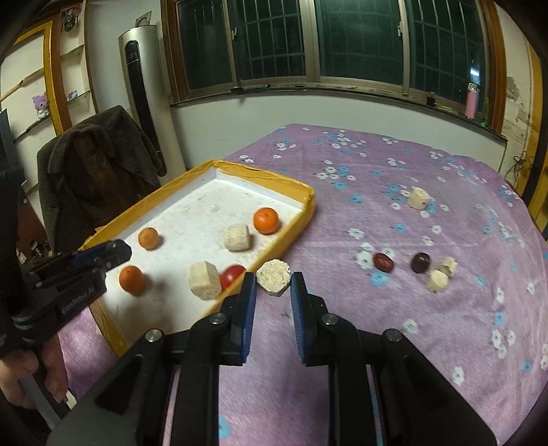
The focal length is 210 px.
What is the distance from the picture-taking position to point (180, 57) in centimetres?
131.3

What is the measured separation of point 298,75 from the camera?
1.21 meters

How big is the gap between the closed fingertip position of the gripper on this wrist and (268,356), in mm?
82

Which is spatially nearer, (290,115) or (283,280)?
(283,280)

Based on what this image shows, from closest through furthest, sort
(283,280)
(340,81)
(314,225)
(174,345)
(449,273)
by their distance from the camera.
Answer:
(174,345)
(283,280)
(449,273)
(314,225)
(340,81)

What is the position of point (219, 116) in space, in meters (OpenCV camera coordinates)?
(-0.414, -0.878, 1.492)

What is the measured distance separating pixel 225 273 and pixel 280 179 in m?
0.17

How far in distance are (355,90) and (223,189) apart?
1.12 meters

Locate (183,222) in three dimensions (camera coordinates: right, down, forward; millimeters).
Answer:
(-134, -6, 301)

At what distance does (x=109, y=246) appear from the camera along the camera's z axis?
164mm

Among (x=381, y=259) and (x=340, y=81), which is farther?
(x=340, y=81)

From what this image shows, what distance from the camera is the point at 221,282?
20.3 centimetres

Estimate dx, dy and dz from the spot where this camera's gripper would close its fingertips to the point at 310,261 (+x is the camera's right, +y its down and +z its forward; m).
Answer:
(0.044, 0.004, 0.111)

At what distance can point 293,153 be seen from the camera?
0.48 m

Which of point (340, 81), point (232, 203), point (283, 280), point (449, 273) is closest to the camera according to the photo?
point (283, 280)

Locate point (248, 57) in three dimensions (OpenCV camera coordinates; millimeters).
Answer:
(-186, -1344, 1274)

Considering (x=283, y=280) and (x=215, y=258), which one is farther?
(x=215, y=258)

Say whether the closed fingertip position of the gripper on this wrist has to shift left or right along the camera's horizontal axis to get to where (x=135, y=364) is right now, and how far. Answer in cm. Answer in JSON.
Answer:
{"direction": "left", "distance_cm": 4.4}

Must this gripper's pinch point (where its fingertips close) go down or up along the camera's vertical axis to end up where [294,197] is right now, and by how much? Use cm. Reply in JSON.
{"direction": "up", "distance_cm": 7.9}

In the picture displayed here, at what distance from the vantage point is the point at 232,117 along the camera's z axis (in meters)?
1.45

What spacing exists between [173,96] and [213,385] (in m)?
2.13

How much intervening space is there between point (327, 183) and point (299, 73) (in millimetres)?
1307

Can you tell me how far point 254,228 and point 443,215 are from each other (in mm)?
316

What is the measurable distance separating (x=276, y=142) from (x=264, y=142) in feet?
0.11

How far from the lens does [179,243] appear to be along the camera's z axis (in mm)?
271

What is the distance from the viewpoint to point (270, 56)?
3.983 feet

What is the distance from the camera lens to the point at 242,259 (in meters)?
0.25
